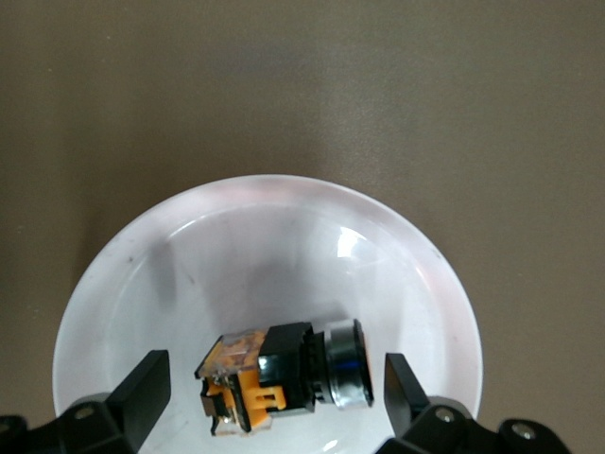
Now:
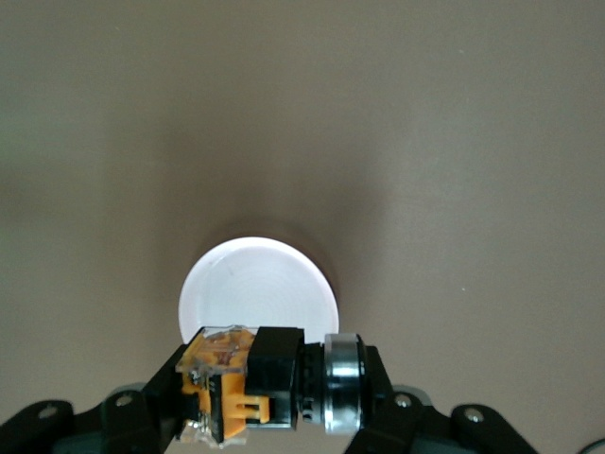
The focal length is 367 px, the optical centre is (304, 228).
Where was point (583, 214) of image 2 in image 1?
out of view
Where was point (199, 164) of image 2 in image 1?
out of view
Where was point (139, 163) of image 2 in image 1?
out of view
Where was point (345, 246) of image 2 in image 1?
[470, 187]
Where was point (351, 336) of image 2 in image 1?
moved
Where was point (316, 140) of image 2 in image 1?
out of view
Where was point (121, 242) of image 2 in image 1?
out of view
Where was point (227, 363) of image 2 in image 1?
moved
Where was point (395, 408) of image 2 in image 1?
on the gripper
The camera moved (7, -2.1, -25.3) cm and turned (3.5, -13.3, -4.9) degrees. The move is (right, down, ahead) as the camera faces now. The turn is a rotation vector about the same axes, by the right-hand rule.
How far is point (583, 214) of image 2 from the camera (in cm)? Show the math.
Match in image 1: out of view, so can't triangulate
Estimated depth ≈ 35.2 cm
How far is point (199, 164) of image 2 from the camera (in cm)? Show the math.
Match in image 1: out of view, so can't triangulate
Estimated depth ≈ 42.2 cm
